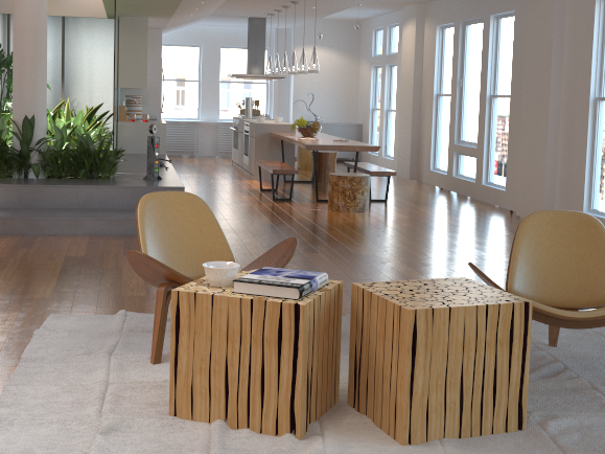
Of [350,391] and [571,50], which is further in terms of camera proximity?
[571,50]

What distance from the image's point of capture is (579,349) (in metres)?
4.90

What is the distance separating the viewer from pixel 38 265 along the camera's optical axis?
6690mm

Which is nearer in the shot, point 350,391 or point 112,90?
point 350,391

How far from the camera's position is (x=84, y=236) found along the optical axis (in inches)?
315

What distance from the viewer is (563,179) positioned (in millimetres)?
9584

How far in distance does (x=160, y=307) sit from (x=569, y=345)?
2184 mm

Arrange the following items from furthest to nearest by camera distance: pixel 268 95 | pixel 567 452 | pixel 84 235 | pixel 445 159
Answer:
pixel 268 95, pixel 445 159, pixel 84 235, pixel 567 452

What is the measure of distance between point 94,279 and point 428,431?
10.9 feet

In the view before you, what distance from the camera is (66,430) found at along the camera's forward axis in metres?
3.53

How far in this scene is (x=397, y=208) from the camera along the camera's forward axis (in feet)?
35.1

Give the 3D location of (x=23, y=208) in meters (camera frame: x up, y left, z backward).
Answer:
(0.17, 2.57, -8.52)

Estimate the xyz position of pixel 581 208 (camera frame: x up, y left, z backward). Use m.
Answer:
(0.18, -2.77, -9.22)

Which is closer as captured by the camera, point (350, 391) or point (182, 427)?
point (182, 427)

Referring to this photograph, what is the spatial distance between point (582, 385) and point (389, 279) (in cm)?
244

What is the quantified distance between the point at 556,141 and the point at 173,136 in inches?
388

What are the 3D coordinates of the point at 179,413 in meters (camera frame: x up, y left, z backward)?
(-0.73, 0.48, -3.67)

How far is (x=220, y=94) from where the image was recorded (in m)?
18.2

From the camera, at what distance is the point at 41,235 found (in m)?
7.97

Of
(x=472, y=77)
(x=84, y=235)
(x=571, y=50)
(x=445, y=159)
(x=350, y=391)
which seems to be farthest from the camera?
(x=445, y=159)

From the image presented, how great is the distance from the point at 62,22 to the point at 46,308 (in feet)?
28.2

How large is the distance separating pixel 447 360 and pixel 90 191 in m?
5.76

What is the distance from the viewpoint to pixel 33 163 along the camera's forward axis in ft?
29.3
